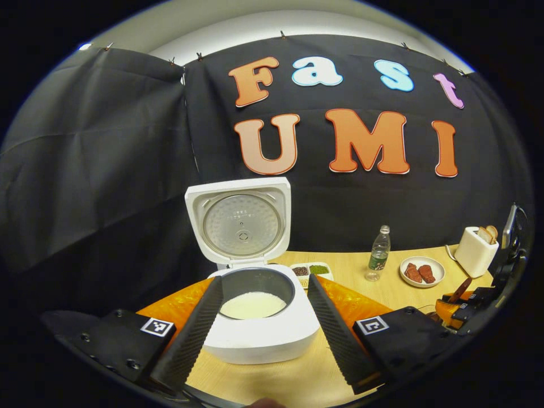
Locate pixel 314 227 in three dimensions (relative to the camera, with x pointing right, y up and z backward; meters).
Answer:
(0.203, -0.127, -0.842)

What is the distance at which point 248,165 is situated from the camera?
90.8cm

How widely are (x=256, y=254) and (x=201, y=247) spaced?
0.502 feet

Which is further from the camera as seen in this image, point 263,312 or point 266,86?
point 266,86

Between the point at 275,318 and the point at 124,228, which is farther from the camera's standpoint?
the point at 124,228

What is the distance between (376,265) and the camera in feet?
1.64

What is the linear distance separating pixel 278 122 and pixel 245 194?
1.789 feet

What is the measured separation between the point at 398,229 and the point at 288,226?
583 millimetres

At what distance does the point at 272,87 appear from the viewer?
711mm

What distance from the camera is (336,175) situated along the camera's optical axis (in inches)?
29.03

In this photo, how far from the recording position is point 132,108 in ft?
1.68

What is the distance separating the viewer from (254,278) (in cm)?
46.6

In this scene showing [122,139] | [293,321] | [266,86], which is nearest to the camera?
[293,321]

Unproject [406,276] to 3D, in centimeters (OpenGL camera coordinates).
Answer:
(47.5, -28.3, -45.5)

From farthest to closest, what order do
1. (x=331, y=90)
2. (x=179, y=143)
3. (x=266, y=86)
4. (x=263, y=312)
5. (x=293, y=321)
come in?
1. (x=179, y=143)
2. (x=266, y=86)
3. (x=331, y=90)
4. (x=263, y=312)
5. (x=293, y=321)

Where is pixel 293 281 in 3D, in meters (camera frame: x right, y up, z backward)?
(0.055, -0.213, -0.399)

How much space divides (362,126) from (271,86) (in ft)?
1.56

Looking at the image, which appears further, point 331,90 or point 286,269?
point 331,90

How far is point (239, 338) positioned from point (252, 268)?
0.25 meters

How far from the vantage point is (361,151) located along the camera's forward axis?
25.94 inches

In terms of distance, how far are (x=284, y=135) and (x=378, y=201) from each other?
0.53m

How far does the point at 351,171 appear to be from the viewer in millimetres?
706

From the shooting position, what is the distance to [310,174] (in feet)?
2.57
